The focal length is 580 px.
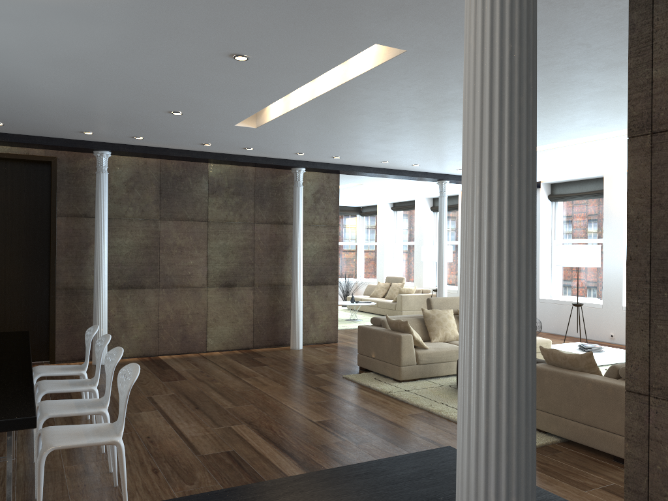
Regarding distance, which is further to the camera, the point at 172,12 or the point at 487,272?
the point at 172,12

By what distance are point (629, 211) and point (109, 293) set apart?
7349 mm

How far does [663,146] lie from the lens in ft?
7.16

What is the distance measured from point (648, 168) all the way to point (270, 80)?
3345 millimetres

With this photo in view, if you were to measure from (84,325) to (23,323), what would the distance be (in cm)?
78

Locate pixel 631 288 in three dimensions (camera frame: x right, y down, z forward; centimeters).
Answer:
(118, 15, 229)

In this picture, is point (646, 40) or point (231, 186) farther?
point (231, 186)

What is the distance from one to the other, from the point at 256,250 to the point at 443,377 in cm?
365

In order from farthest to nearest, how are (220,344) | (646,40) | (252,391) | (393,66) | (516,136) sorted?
(220,344) → (252,391) → (393,66) → (646,40) → (516,136)

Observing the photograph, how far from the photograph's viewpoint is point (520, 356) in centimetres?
124

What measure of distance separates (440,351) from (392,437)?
2.39 m

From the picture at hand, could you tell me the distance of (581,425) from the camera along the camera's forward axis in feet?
15.1

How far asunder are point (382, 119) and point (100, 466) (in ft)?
13.9

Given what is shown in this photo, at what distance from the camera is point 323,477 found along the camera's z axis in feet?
5.27

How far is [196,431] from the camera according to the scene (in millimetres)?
4992

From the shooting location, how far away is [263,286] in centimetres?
929

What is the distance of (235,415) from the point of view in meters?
5.48

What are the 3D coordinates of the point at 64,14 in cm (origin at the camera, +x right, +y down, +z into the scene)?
(-165, -144, 354)

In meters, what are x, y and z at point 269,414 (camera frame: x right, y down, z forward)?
(-0.61, 1.57, 5.53)

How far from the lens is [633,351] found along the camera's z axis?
2.28 m

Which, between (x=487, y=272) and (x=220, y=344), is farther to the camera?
(x=220, y=344)

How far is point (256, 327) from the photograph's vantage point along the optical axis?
923cm

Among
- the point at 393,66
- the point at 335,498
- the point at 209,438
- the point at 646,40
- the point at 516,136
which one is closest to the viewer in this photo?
the point at 516,136
